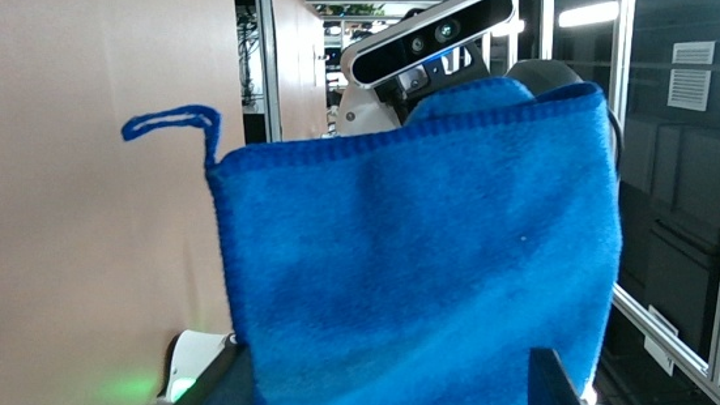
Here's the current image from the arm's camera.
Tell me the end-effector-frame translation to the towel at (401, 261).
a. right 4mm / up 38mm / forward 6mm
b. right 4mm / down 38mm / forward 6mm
a. right 4mm / up 38mm / forward 6mm

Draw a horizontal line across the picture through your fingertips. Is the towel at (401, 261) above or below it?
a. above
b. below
a. above

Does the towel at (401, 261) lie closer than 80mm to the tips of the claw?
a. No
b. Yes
b. Yes

